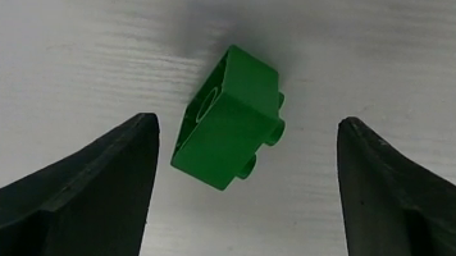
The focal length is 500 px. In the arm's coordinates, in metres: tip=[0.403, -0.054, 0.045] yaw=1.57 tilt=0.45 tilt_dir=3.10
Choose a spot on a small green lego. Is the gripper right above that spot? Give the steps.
Small green lego: pixel (232, 115)
Spot straight below the gripper: (244, 126)
Error right in the image ≈ -0.003 m
Error up in the image ≈ 0.007 m
Image right, in the arm's axes = (cos(yaw), sin(yaw)) = (cos(1.57), sin(1.57)) = (0.001, 1.000)
Image up, in the arm's axes = (-sin(yaw), cos(yaw)) = (-1.000, 0.001)
Move = error right * image right + error up * image up = -0.003 * (0.001, 1.000) + 0.007 * (-1.000, 0.001) = (-0.007, -0.003) m
Goal = tip + move = (0.403, -0.054) + (-0.007, -0.003) = (0.396, -0.057) m
Distance to move = sqrt((-0.007)^2 + (-0.003)^2) = 0.008 m
Lined up (within 0.02 m)? 0.008 < 0.02, so yes
